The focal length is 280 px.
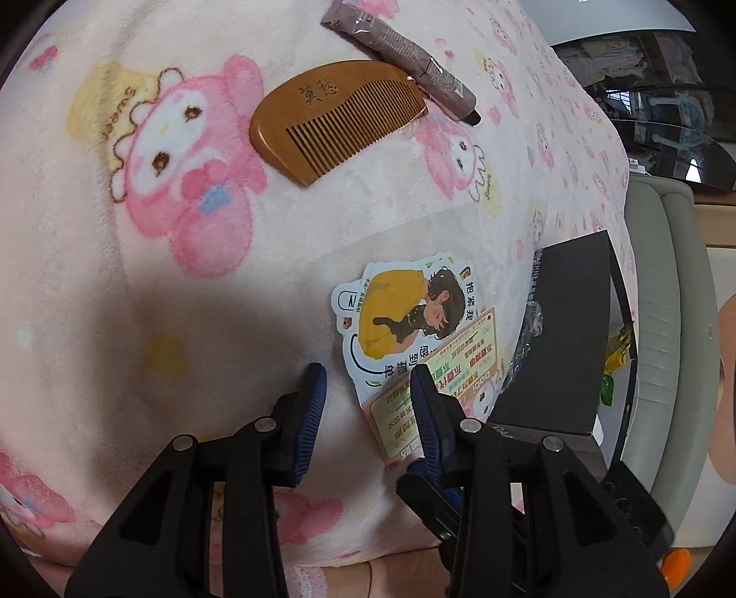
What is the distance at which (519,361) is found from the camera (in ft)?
0.793

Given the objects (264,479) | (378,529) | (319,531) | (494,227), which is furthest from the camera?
(494,227)

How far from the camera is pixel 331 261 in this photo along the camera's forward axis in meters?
0.111

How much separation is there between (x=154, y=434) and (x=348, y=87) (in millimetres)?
170

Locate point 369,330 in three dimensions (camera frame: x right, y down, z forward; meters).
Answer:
(0.002, 0.013, 0.123)

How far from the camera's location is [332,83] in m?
0.105

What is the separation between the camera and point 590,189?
0.481 m

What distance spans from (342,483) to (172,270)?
0.120 meters

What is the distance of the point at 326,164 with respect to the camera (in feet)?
0.352

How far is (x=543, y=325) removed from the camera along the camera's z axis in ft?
0.799

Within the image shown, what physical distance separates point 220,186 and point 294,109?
4.7cm

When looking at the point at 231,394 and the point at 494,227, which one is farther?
the point at 494,227

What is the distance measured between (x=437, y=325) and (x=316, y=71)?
146 millimetres

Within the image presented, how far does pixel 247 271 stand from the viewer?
9.0cm

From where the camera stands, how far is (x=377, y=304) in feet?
0.411

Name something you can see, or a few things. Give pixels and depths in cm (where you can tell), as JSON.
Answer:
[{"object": "grey-brown tube", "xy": [405, 41]}, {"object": "pink cartoon-print blanket", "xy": [137, 275], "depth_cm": 6.6}]

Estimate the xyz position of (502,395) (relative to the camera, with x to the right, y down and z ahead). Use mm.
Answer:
(128, 89, 233)

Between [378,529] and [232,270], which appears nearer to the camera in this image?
[232,270]
